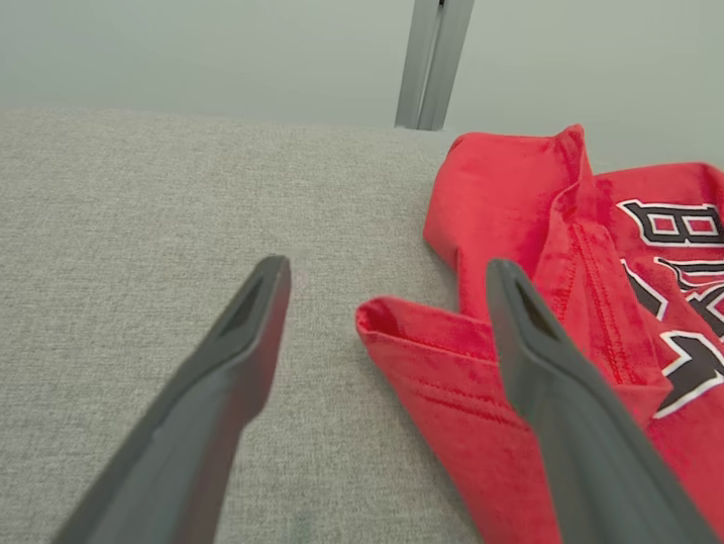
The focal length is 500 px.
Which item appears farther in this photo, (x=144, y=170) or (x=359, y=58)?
(x=359, y=58)

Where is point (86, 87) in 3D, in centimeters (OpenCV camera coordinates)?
(-36.5, -24.5, 64.0)

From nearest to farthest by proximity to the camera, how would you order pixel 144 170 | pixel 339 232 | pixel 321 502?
pixel 321 502 → pixel 339 232 → pixel 144 170

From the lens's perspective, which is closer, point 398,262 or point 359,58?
point 398,262

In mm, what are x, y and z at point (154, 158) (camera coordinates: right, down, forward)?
(-131, -73, 311)

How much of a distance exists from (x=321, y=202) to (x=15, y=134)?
0.21 metres

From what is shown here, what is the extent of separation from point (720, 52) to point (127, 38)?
82.9cm

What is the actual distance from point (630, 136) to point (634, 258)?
24.63 inches

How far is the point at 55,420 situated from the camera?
0.566 ft

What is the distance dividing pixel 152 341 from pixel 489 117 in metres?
0.65

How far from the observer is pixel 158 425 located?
0.07 meters

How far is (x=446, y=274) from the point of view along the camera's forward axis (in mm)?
251

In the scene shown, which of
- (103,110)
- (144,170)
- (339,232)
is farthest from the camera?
(103,110)

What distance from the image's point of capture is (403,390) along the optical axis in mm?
175

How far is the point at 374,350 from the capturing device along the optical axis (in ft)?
0.60

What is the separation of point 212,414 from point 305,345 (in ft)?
0.45

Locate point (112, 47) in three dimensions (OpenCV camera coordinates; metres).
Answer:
(-0.317, -0.287, 0.612)

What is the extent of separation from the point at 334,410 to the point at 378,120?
58.9 cm

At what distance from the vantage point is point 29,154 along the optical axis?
0.30 metres

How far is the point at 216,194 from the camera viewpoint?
28.4cm

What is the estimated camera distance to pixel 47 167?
11.41 inches

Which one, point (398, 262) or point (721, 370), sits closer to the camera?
point (721, 370)

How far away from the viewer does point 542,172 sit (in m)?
0.27
